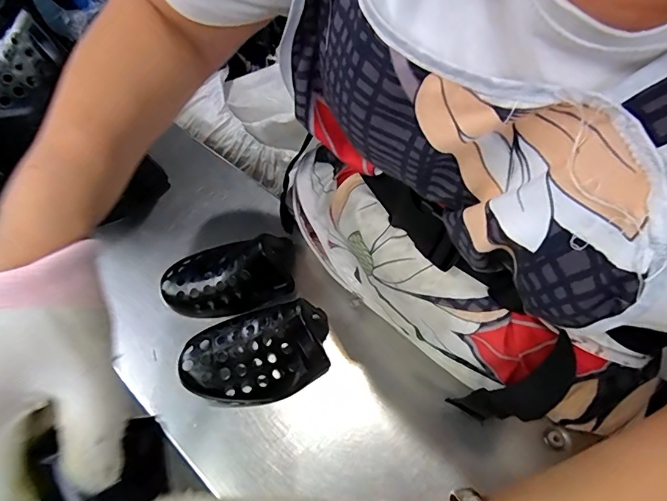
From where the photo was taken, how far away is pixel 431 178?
23.7 centimetres

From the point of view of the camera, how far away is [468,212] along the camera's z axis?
221 mm

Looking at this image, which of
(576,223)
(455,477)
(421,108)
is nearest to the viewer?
(576,223)

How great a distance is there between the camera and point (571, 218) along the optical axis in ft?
0.569

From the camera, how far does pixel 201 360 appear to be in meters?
0.373

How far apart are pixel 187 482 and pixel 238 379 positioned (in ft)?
0.392

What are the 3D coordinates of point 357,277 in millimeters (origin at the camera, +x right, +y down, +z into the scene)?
(20, 24, 383)

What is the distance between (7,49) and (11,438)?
342 mm

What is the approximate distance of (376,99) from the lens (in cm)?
21.2

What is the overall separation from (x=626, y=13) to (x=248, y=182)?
415 millimetres

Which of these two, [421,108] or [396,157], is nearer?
[421,108]

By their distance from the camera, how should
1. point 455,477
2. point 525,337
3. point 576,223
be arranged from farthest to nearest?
point 455,477, point 525,337, point 576,223

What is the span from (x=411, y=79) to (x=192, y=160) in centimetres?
39.7

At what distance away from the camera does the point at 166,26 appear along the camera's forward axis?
0.296 m

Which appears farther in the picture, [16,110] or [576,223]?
[16,110]

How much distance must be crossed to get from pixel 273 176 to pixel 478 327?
56.1cm

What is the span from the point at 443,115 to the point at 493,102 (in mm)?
25

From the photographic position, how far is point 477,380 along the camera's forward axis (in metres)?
0.347

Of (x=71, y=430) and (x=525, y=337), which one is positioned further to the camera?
(x=525, y=337)

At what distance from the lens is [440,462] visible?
33.3 cm

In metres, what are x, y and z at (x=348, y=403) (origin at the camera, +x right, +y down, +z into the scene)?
(0.013, 0.130, 0.375)

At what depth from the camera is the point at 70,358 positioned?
0.608 ft

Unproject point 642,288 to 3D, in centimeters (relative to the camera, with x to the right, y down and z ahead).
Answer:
(11.8, 1.4, 16.8)
